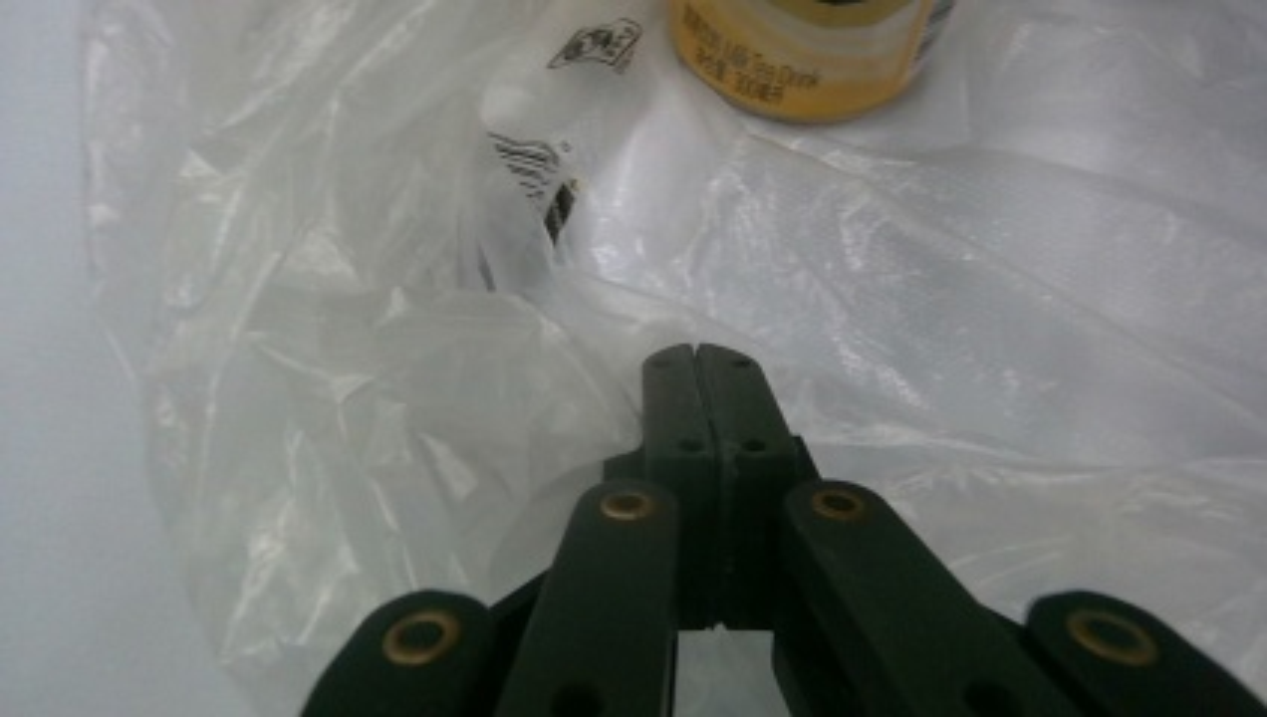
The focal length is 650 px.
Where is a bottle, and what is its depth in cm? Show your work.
Position in the image: (808, 61)
Endpoints: (685, 61), (924, 61)
Apparent span = 924 - 685 = 239 px
Real span: about 5.0 cm
Depth = focal length * real span / apparent span = 650 * 5.0 / 239 = 13.6 cm
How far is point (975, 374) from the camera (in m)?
0.134
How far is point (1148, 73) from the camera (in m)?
0.159
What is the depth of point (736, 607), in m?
0.084
